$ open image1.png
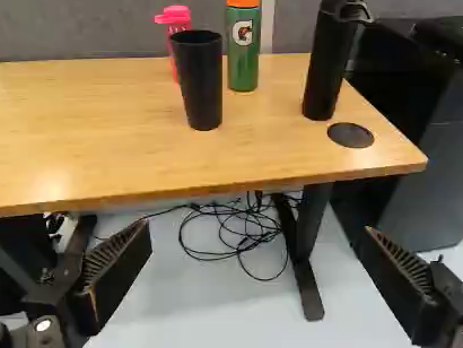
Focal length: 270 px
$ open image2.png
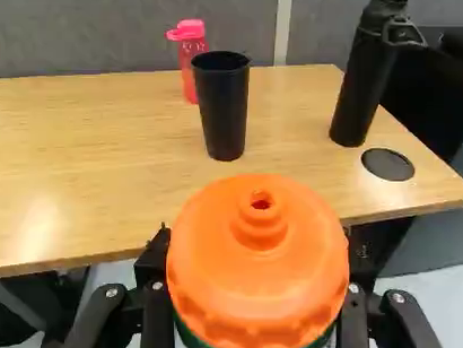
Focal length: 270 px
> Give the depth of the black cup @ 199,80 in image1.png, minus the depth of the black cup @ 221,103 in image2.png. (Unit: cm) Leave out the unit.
6.6
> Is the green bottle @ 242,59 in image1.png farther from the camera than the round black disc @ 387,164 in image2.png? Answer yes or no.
yes
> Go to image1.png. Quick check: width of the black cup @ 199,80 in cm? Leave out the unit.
8.0
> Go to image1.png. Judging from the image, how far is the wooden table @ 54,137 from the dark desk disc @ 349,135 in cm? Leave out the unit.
57.5
